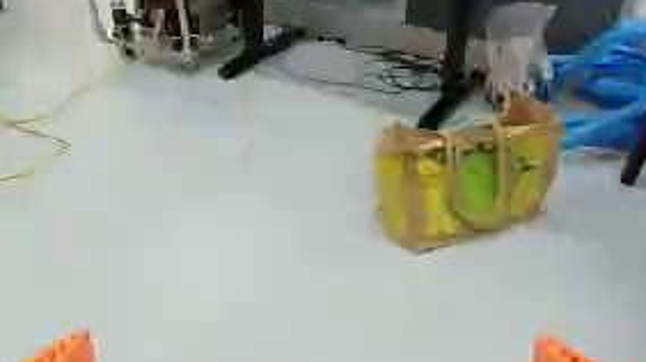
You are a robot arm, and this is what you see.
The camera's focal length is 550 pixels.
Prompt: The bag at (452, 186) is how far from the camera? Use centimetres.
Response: Around 144.7 cm.

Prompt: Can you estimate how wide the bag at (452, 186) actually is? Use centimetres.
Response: It's about 28.6 cm across.

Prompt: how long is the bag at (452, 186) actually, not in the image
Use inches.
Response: Looks like 19.4 in.

